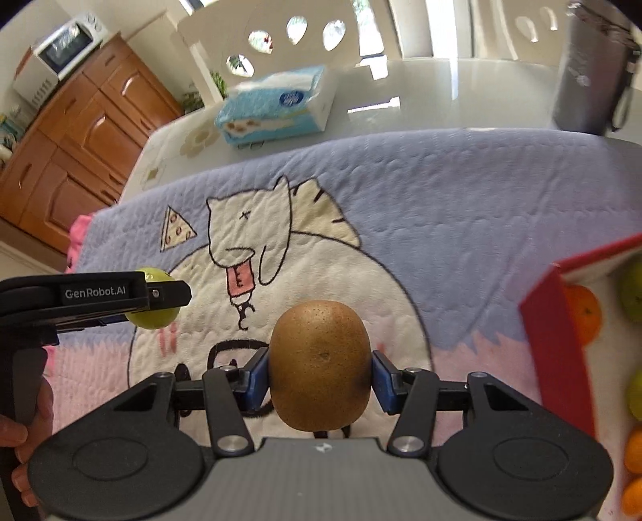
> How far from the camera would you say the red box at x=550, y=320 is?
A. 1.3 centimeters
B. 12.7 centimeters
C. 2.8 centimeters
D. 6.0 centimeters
B
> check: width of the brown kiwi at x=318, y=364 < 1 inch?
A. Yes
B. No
B
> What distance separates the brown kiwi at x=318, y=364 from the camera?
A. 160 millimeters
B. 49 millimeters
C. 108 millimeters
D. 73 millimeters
C
